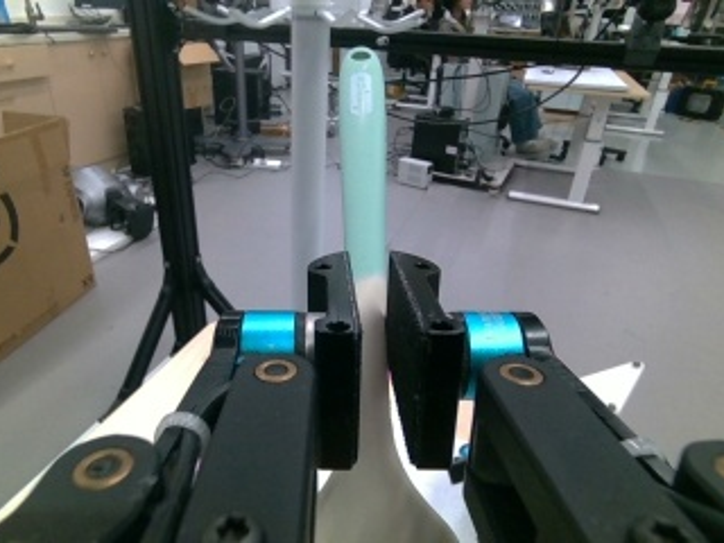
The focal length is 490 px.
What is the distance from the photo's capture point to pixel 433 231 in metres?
2.58

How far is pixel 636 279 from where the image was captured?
7.383 ft

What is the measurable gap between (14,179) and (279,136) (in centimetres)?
253.3

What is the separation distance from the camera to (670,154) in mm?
4226

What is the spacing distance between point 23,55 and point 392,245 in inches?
81.45

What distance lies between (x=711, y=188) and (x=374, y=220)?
13.464 feet

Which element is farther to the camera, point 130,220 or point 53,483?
point 130,220

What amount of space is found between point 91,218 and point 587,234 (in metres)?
2.48

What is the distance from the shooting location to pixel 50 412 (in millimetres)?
1310

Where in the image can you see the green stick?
[363,170]

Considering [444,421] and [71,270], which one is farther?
[71,270]

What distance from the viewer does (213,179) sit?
306.1 cm

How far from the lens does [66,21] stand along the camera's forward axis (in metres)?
2.75

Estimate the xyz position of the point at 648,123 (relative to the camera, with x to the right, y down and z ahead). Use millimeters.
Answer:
(2750, -1433, 4960)

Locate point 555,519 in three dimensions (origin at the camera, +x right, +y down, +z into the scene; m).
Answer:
(0.020, 0.026, 0.053)

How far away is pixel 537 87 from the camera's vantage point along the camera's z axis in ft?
8.89

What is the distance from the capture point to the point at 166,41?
1115mm

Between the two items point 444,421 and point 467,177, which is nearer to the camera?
point 444,421
